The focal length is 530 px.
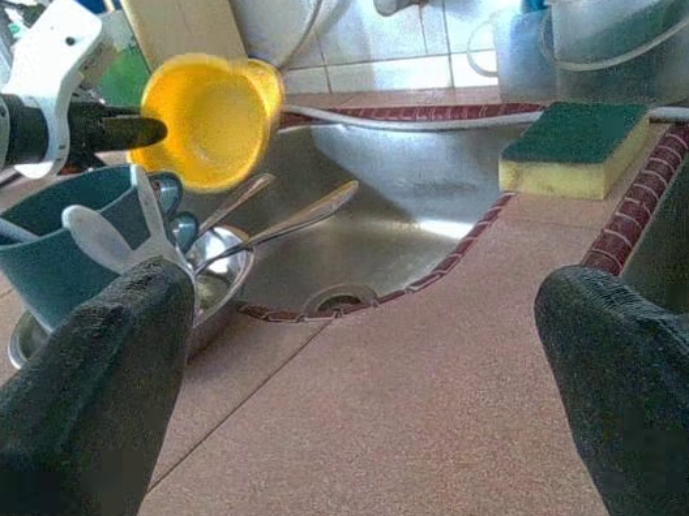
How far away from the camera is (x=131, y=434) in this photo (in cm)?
7.0

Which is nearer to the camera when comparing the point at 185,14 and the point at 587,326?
the point at 587,326

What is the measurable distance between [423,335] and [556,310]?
6.43 inches

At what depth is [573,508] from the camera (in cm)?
16.4

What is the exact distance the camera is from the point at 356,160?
0.636 m

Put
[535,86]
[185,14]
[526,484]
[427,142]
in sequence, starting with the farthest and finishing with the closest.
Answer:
[185,14], [427,142], [535,86], [526,484]

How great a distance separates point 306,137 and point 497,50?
258 millimetres

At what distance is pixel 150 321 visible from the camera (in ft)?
0.247

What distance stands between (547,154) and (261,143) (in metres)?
0.213

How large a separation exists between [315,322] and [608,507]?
20.8 centimetres

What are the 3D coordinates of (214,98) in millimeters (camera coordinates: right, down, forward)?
(-111, -136, 444)

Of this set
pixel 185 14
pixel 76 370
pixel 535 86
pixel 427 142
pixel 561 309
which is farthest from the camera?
pixel 185 14

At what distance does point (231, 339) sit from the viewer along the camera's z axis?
284 millimetres

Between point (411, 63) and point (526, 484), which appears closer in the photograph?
point (526, 484)

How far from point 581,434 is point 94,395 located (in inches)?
2.83

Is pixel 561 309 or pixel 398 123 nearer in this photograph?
pixel 561 309

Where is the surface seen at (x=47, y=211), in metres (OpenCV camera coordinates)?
(-0.156, -0.024, 0.271)

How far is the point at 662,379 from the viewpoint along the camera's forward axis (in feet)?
0.212

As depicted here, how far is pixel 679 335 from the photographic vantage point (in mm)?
69

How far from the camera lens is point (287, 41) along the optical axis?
71.6 centimetres

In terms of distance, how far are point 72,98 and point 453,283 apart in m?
0.270

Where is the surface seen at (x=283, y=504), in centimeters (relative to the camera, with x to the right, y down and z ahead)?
(-2.2, 8.9, 18.9)

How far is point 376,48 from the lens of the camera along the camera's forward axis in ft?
2.096
